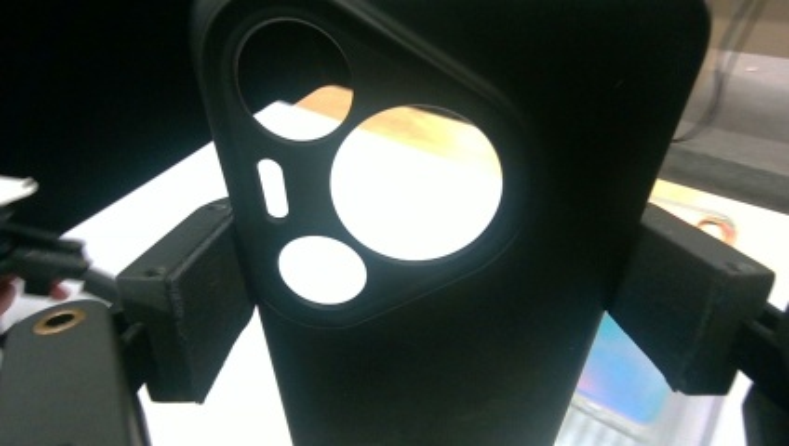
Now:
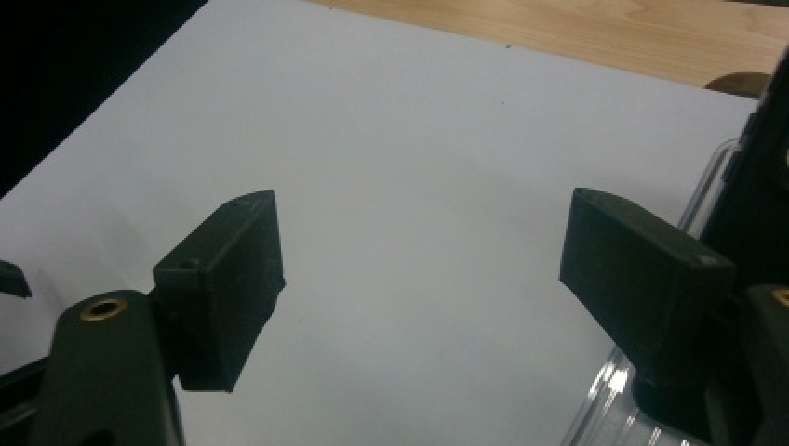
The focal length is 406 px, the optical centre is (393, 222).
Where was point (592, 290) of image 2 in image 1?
on the gripper
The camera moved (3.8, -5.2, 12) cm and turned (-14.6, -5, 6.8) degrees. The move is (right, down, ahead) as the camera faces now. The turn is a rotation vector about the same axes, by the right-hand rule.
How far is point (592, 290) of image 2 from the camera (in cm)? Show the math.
Match in image 1: it moves with the camera, so can't triangulate
Estimated depth ~ 9.4 cm
